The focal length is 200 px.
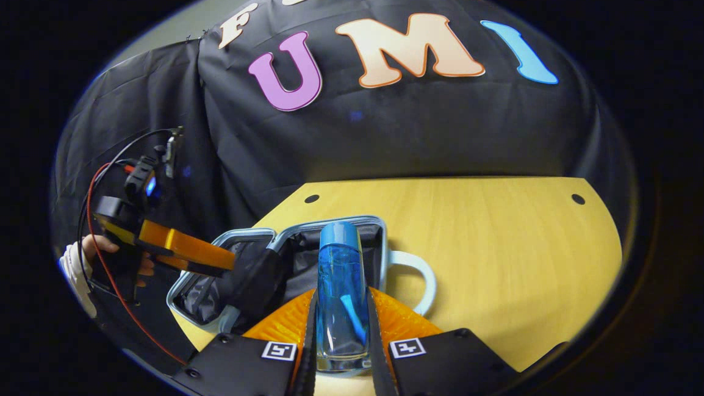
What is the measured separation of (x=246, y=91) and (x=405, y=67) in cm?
57.8

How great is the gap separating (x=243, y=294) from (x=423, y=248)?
0.343 metres

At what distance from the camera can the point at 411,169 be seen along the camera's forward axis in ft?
1.954

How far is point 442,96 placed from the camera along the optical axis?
0.421 metres

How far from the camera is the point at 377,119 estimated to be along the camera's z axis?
0.529 m

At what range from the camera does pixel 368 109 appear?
517mm

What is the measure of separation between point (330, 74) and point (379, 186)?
1.443ft

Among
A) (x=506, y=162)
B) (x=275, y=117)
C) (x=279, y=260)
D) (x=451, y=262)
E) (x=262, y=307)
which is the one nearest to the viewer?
(x=262, y=307)

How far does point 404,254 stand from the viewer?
0.997ft

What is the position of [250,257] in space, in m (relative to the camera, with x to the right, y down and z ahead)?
(-0.215, 0.143, 0.355)

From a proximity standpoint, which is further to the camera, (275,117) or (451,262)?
(275,117)

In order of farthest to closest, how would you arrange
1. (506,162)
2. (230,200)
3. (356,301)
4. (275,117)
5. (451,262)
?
(230,200), (275,117), (506,162), (451,262), (356,301)

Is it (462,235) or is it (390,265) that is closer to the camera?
(390,265)

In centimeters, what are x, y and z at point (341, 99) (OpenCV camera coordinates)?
(-2.7, -33.8, 52.0)

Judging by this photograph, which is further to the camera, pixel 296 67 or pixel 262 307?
pixel 296 67

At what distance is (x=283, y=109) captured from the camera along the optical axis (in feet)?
1.933

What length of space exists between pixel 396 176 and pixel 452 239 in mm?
338

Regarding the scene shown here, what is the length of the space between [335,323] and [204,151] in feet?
3.167

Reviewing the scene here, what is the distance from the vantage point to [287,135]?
65.8 centimetres

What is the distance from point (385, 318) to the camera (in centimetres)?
9.1

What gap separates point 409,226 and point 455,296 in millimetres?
217

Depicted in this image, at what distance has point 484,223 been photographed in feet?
1.166

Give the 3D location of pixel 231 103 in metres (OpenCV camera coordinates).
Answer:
(-0.489, -0.456, 0.602)
